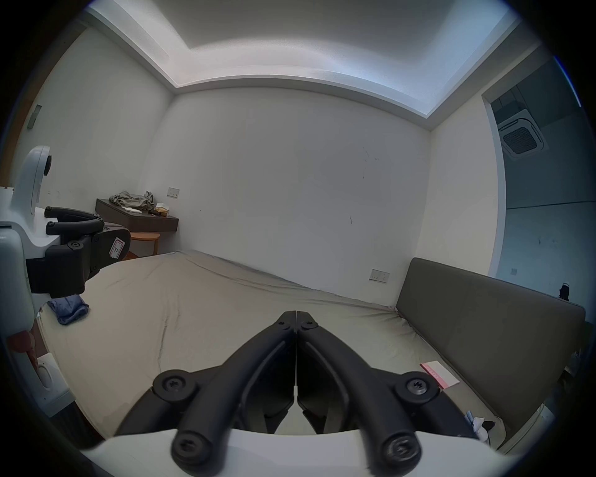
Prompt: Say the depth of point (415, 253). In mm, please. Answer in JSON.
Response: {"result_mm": 1382}

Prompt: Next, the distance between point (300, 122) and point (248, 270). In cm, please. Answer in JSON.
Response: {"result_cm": 142.0}

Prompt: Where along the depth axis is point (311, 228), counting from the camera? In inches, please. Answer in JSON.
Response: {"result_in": 57.1}

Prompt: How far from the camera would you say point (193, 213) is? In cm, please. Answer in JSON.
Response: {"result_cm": 152.9}

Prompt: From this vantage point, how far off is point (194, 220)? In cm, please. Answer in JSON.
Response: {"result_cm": 153.1}

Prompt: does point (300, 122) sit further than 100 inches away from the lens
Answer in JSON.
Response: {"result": false}

